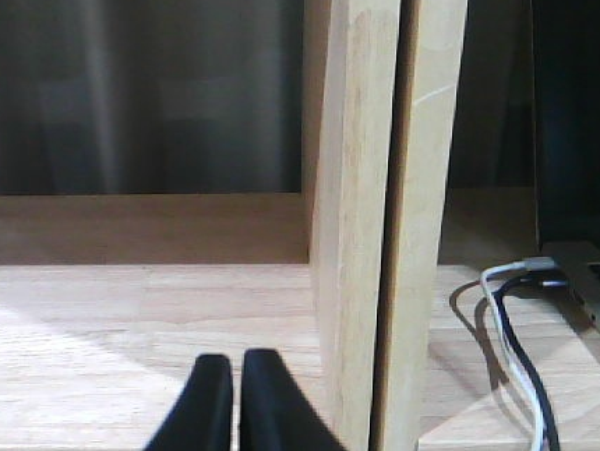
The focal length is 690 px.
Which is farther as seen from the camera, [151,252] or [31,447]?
[151,252]

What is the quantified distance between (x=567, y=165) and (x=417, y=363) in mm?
240

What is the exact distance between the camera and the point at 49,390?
361 mm

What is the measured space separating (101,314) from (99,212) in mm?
154

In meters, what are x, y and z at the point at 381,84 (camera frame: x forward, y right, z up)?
(0.257, 0.030, 0.052)

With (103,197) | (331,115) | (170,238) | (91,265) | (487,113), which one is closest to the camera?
(331,115)

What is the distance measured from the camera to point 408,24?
256mm

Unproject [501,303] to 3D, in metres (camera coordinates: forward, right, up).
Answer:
(0.423, 0.118, -0.046)

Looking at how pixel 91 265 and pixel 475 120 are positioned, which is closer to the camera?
pixel 91 265

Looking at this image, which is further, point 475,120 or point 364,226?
point 475,120

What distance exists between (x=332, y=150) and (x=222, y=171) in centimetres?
35.9

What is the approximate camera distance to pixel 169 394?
360 millimetres

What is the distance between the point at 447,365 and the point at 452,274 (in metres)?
0.10

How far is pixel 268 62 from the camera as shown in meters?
0.61

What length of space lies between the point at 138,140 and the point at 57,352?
0.959 feet

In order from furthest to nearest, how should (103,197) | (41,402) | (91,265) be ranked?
(103,197), (91,265), (41,402)

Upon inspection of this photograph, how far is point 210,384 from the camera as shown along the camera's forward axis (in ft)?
0.33

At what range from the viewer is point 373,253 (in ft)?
0.94

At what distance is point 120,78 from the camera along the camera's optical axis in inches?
24.07

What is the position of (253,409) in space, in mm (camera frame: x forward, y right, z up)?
(96, -6, -26)

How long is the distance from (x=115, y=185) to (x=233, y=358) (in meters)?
0.31

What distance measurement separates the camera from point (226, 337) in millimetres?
407

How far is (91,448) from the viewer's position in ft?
1.07
